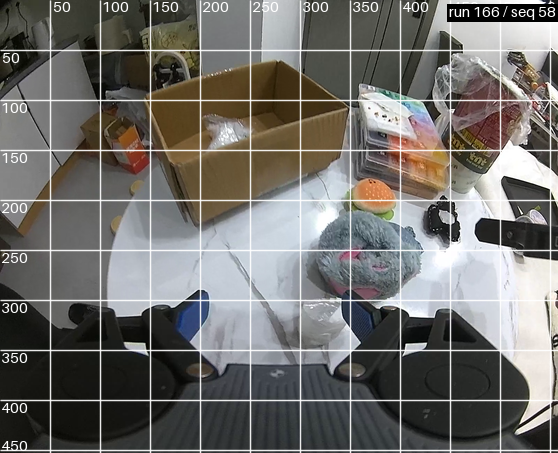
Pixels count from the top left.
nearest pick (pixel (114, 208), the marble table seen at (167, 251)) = The marble table seen at (167, 251).
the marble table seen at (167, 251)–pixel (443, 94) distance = 41.6 centimetres.
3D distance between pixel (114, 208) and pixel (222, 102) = 107.0 centimetres.
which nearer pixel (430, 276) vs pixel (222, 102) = Pixel (430, 276).
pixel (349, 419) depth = 4.2 centimetres.
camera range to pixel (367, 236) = 21.4 centimetres.
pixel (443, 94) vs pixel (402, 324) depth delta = 18.9 centimetres.
